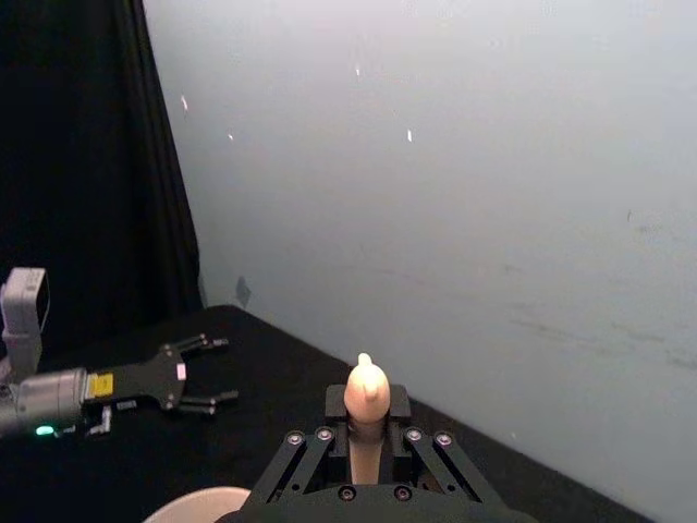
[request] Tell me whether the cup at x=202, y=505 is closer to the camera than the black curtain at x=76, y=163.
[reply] yes
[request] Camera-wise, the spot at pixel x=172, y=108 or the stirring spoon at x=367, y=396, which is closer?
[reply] the stirring spoon at x=367, y=396
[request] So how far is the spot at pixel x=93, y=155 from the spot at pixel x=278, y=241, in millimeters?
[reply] ~492 millimeters
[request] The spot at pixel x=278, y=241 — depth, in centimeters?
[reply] ~77.8 centimeters
